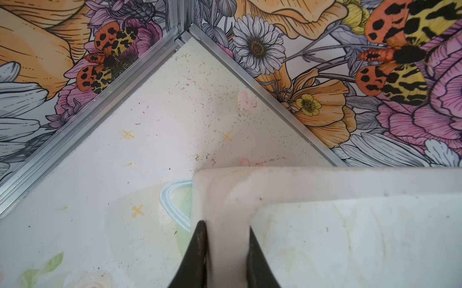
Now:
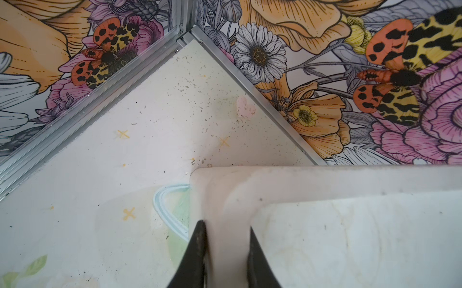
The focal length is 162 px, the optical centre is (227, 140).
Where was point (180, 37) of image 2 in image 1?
[179, 37]
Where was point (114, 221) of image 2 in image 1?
[123, 218]
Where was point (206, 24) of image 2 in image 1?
[203, 21]
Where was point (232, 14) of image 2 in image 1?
[227, 8]
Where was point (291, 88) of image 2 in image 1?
[291, 77]
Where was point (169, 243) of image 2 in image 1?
[177, 238]
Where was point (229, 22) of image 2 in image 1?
[225, 17]
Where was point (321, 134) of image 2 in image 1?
[326, 123]
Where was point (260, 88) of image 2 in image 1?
[261, 81]
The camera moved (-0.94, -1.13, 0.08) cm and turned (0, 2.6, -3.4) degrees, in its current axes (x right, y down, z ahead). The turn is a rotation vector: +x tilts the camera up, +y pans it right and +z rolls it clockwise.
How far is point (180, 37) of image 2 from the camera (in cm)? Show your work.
In image 1: (179, 37)
Lens distortion: small, but non-square pixels can throw off triangulation
Depth by eye ≈ 37.3 cm
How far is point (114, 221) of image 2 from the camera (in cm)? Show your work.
In image 1: (123, 218)
Lens distortion: small
Without the rotation = (123, 218) rotated by (0, -2.6, 3.4) degrees = (108, 214)
Shift in y = 214 - 221 = -7 px, too small to triangulate
Depth by eye ≈ 27.3 cm
